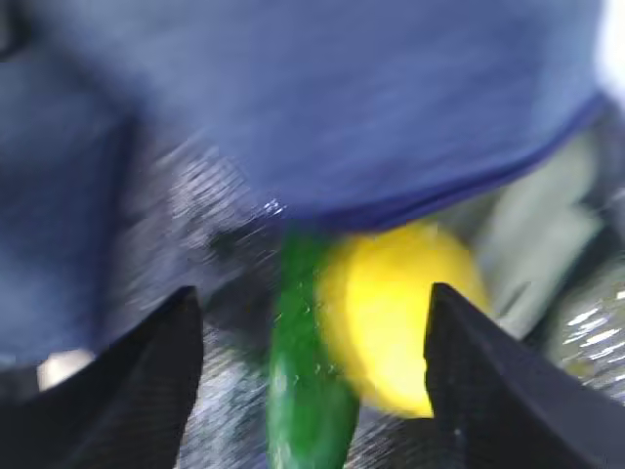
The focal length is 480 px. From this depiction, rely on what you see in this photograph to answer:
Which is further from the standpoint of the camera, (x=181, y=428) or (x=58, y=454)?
(x=181, y=428)

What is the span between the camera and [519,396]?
0.238 ft

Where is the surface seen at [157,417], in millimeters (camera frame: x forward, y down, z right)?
(90, 37, -29)

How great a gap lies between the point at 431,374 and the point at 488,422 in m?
0.031

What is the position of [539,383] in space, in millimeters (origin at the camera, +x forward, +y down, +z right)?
(77, 26, 36)

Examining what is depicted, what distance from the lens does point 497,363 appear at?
82mm

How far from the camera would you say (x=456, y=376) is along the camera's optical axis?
0.097 m

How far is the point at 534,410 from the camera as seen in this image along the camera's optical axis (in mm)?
69

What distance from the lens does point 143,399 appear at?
0.269 ft

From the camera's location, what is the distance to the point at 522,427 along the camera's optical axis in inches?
2.71

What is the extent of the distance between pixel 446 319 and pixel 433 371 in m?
0.017

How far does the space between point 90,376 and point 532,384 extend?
0.232ft

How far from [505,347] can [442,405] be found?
0.99 inches

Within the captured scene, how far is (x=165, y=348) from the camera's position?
0.093 meters

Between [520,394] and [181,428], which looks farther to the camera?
[181,428]

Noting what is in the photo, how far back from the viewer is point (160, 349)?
0.091m

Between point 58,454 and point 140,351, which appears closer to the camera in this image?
point 58,454
